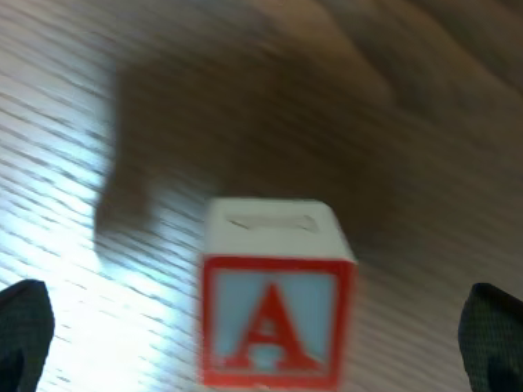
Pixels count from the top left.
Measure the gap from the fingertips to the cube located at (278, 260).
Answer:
0.7 in
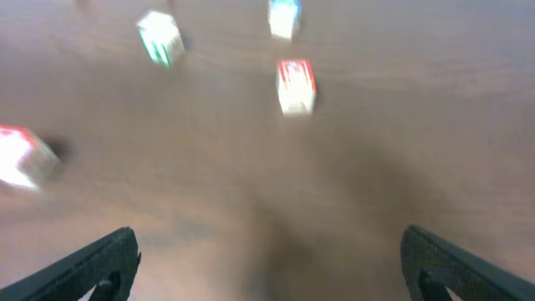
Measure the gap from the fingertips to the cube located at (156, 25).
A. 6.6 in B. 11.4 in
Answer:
B
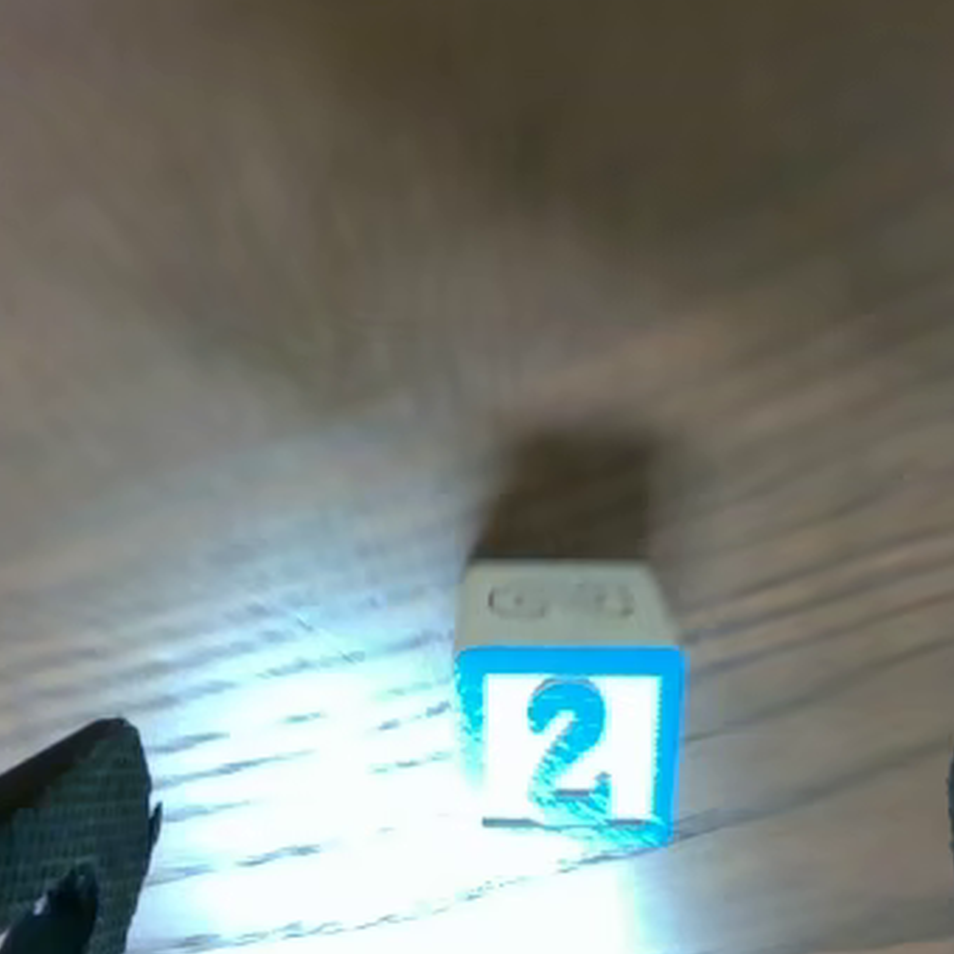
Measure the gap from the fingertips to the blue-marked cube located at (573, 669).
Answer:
0.8 in
